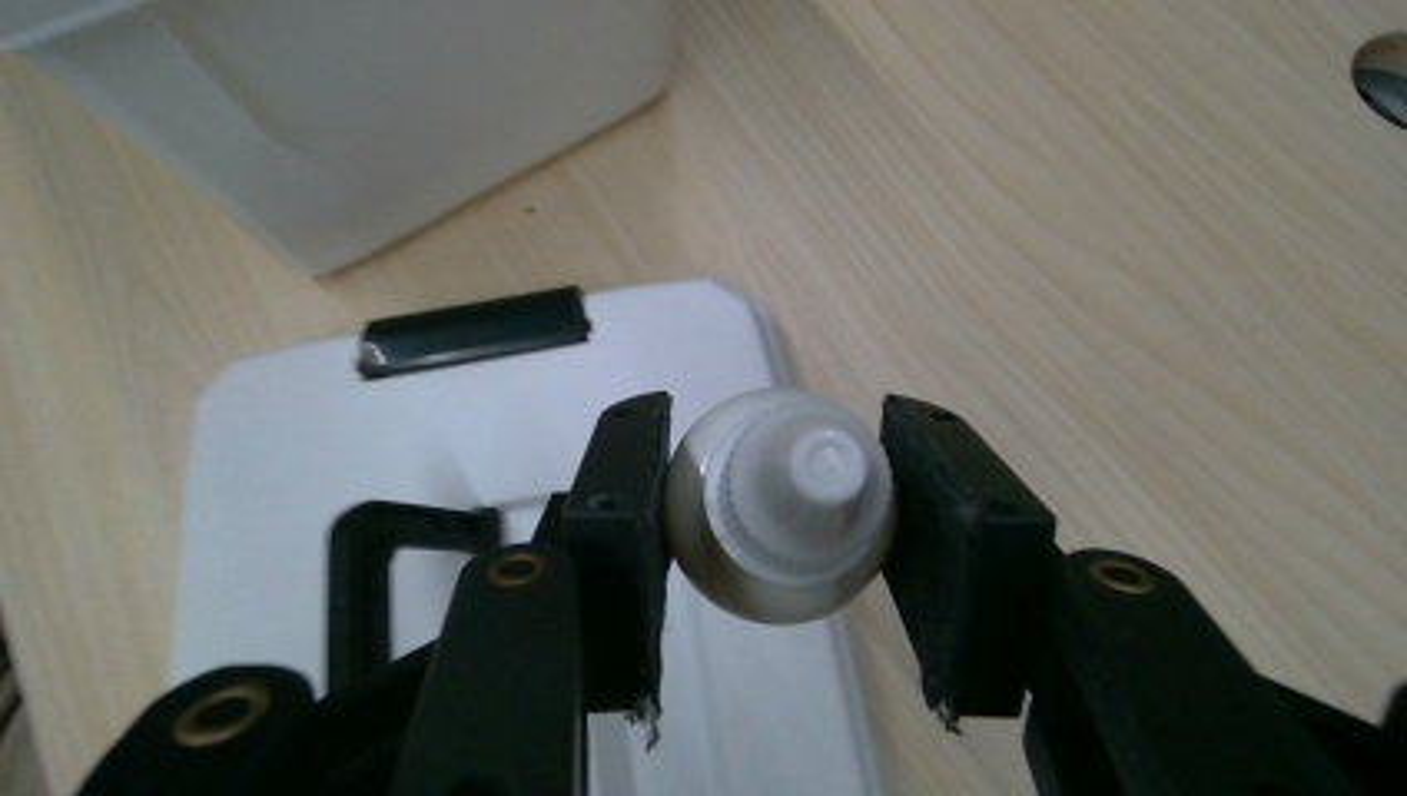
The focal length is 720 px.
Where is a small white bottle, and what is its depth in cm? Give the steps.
Position in the image: (778, 489)
Edge pixels: (779, 389), (779, 621)
Apparent size = 621 − 389 = 232 px
Actual size ≈ 2.8 cm
Depth = focal length × actual size ÷ apparent size = 720 × 2.8 ÷ 232 = 8.7 cm
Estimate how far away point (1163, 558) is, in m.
0.221
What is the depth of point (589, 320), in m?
0.217
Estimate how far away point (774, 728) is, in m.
0.180
